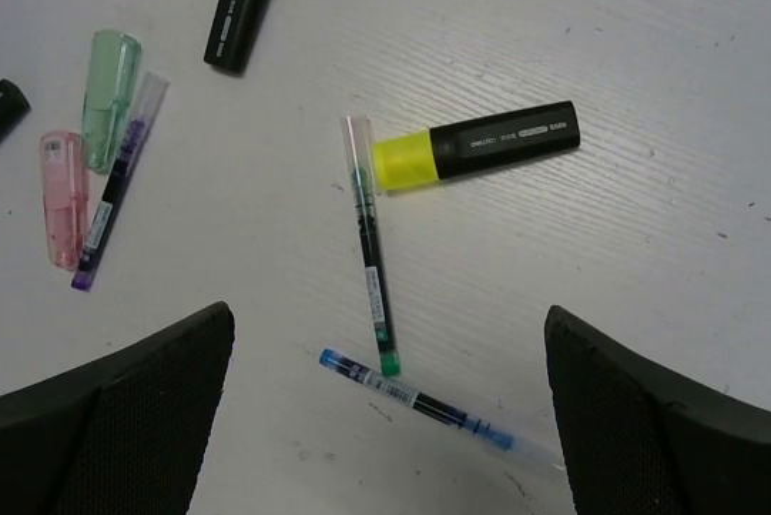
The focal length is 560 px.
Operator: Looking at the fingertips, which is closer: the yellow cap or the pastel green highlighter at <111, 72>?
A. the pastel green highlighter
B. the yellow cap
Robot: B
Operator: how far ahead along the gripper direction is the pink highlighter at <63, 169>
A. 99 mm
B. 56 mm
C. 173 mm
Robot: C
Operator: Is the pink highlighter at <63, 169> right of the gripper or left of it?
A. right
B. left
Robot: B
